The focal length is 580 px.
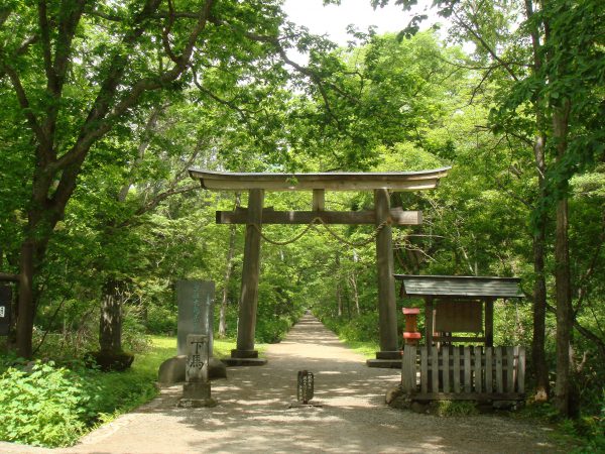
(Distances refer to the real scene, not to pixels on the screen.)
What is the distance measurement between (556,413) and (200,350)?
5.85m

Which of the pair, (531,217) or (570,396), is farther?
(570,396)

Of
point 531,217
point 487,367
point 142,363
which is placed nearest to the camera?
point 531,217

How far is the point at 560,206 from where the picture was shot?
881 cm

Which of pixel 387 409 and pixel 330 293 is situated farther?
pixel 330 293

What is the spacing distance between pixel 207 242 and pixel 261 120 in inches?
450

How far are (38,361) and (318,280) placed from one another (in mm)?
31683

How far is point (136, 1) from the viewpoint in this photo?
36.5ft

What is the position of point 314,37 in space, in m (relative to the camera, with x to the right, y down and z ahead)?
(0.23, -3.77, 11.66)

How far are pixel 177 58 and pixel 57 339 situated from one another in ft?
28.4

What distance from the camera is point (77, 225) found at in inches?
551

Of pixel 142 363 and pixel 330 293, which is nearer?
pixel 142 363

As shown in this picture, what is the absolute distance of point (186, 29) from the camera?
1270 centimetres

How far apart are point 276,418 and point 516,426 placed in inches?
142

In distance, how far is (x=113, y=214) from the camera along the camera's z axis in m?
13.5

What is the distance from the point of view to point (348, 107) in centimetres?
1274

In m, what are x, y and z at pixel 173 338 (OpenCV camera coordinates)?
(-5.84, 5.07, 26.59)

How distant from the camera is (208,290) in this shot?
48.6 ft

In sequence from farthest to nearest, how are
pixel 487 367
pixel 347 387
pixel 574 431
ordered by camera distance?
1. pixel 347 387
2. pixel 487 367
3. pixel 574 431

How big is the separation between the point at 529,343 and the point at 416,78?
21.8 feet

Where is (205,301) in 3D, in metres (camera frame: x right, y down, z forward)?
(-2.44, 1.86, 14.67)

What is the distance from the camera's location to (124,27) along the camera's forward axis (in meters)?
10.7

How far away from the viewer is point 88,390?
882cm
